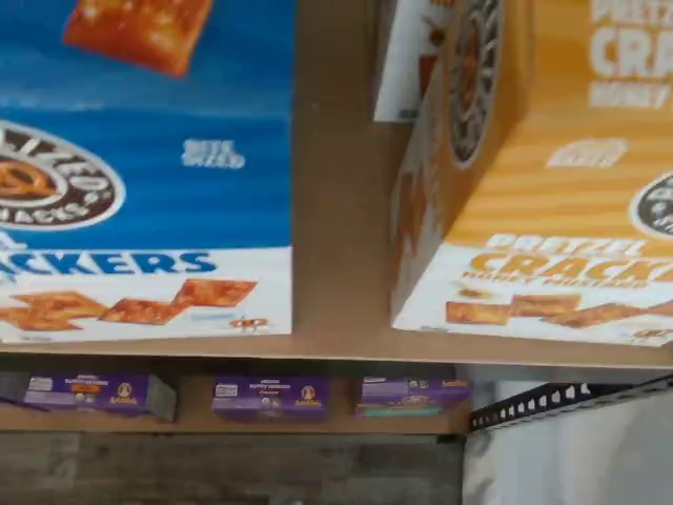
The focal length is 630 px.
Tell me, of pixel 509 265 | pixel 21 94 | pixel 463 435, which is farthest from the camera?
pixel 463 435

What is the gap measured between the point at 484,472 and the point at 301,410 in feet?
1.129

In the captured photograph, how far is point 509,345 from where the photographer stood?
33.1 centimetres

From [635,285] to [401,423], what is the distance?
2.509 ft

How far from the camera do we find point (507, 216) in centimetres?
18.1

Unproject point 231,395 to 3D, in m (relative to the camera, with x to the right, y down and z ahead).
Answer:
(-0.136, 0.157, 0.759)

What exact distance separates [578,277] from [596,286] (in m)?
0.016

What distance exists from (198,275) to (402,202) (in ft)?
0.376

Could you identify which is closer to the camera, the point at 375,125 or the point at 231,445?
the point at 375,125

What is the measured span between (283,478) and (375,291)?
0.742 m

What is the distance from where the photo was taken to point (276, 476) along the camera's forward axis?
998 mm

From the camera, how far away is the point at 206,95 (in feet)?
0.413

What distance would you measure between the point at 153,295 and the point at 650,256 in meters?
0.177

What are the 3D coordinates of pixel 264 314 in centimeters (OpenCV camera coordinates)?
(-3.6, 2.2, 28.3)

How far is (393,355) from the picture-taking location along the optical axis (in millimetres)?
328

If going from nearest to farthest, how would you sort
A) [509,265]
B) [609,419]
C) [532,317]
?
[509,265], [532,317], [609,419]

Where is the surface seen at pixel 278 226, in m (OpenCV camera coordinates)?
(-0.020, -0.011, 0.185)

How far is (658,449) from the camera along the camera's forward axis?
0.518m

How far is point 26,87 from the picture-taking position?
12.3 centimetres

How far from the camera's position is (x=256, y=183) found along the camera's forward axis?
0.157 m

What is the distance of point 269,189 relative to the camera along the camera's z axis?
6.33 inches

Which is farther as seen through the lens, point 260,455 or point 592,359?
point 260,455

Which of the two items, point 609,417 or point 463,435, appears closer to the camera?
point 609,417
